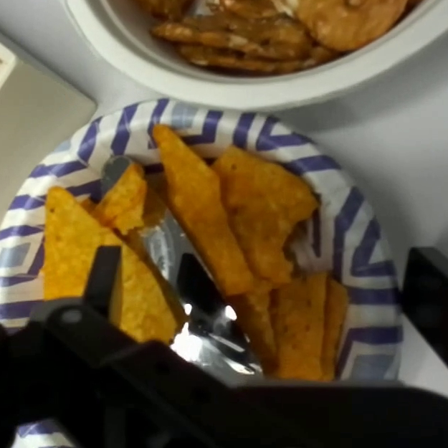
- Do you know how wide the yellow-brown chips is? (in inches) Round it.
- The yellow-brown chips: about 1 in.
